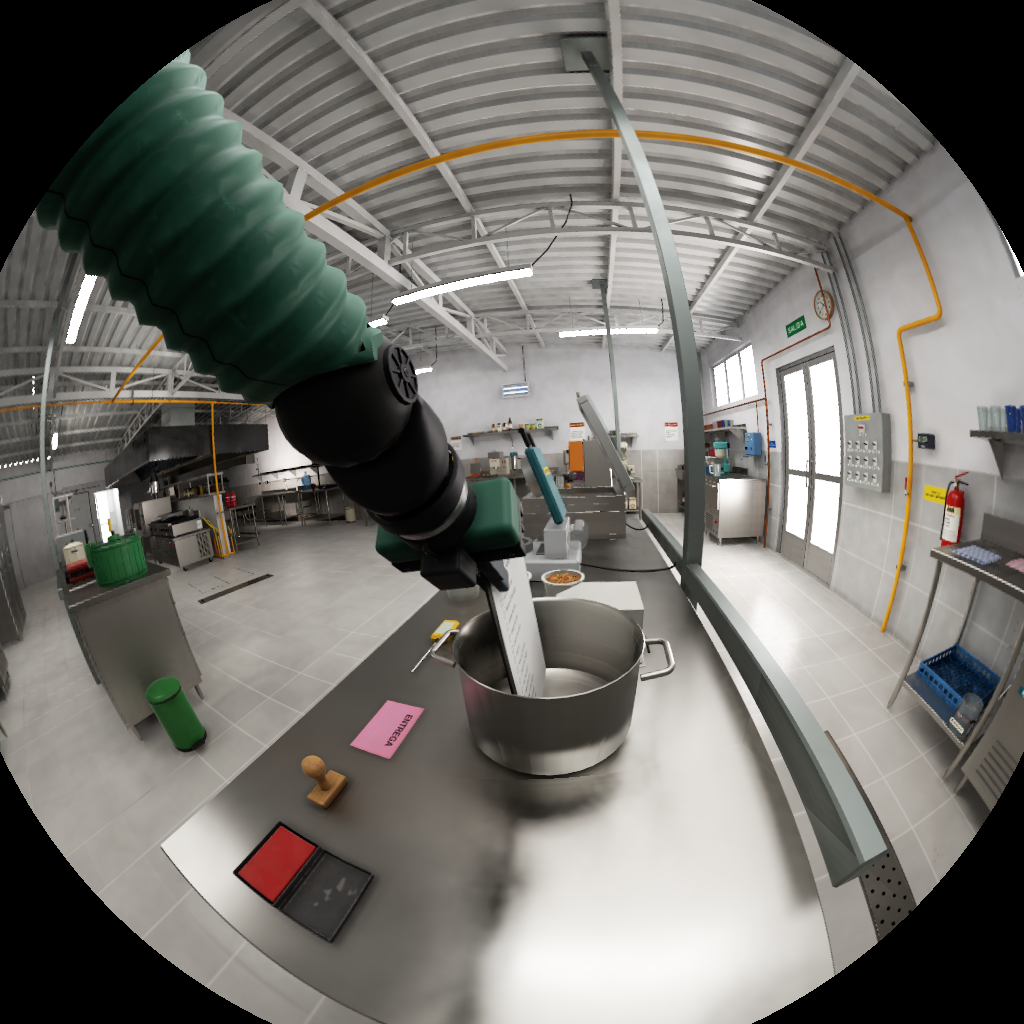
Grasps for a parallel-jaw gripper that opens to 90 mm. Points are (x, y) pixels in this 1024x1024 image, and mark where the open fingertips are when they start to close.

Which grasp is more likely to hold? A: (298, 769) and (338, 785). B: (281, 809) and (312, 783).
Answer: A

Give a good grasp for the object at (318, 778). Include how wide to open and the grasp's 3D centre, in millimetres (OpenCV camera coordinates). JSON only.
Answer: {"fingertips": [[303, 790], [331, 760]], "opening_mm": 64, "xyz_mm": [-249, 337, 293]}

